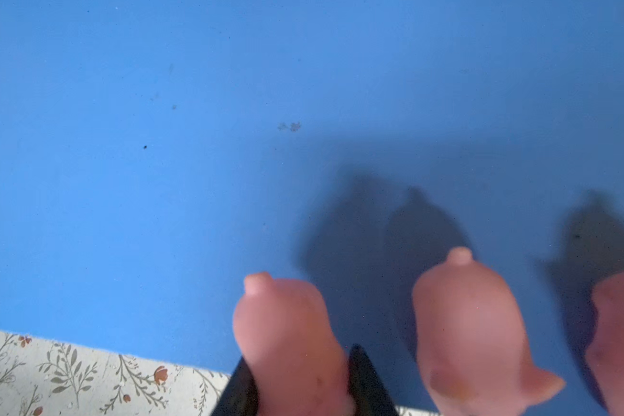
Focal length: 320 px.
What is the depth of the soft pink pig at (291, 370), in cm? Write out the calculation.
Real size ≈ 2.3 cm
Opposite edges: (253, 375), (347, 365)
Apparent size = √((347 − 253)² + (375 − 365)²) = 95 px
Distance from the camera = focal length × real size ÷ apparent size = 320 × 2.3 ÷ 95 = 7.7 cm
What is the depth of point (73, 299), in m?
0.131
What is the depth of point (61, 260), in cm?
13.6
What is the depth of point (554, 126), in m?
0.127
